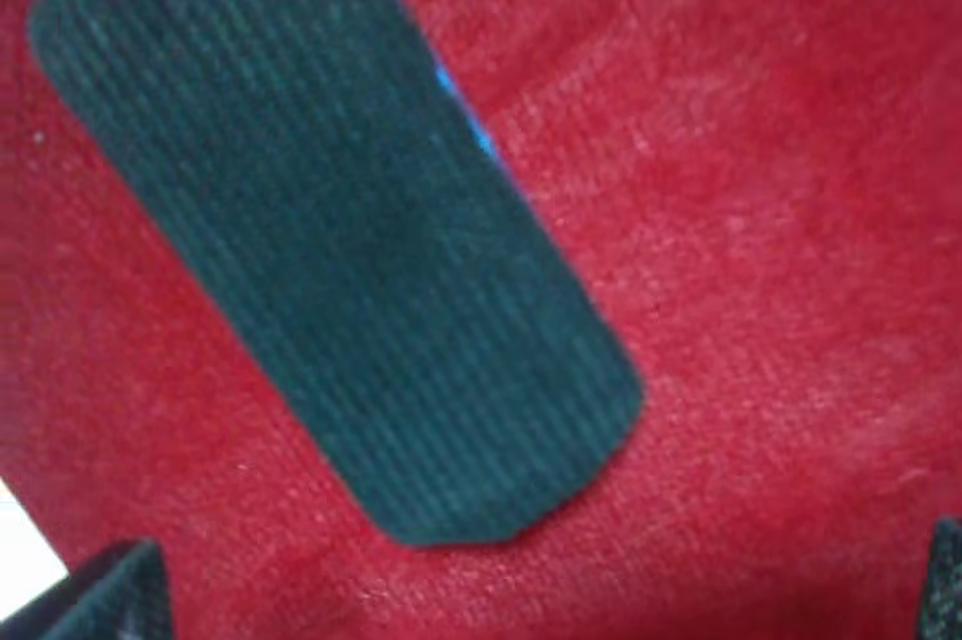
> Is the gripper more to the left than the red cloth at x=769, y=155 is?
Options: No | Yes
Yes
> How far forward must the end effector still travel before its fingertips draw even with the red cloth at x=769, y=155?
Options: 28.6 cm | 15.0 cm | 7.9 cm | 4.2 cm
7.9 cm
